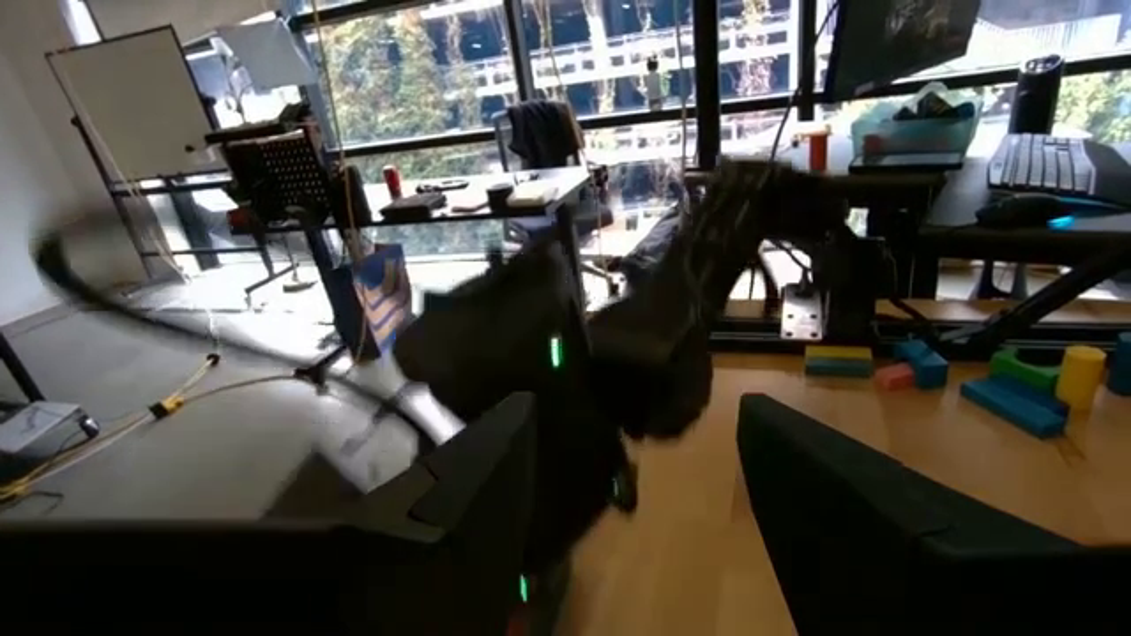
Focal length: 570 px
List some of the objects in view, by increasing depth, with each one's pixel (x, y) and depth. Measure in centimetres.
blue wooden block: [1038, 421], 54.4 cm
yellow wooden cylinder: [1077, 386], 56.4 cm
blue wooden block: [1011, 384], 60.1 cm
green wooden block: [1006, 363], 61.5 cm
blue wooden block: [930, 370], 62.8 cm
red wooden block: [895, 377], 64.3 cm
black computer mouse: [1015, 211], 85.7 cm
clear plastic bin: [928, 135], 94.4 cm
black monitor: [877, 43], 97.9 cm
black office chair: [592, 214], 309.6 cm
whiteboard: [136, 98], 361.7 cm

